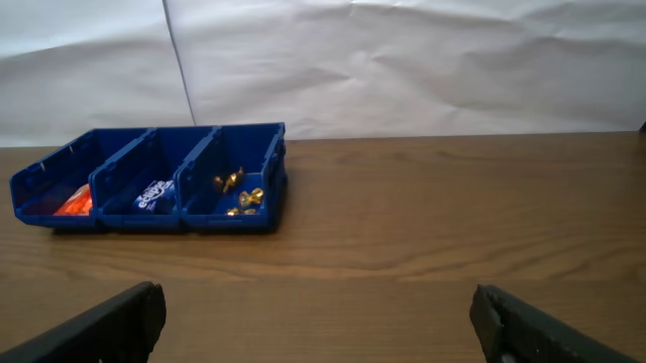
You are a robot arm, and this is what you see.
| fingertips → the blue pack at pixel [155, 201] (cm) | 36.5 |
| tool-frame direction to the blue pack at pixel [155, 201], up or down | down |
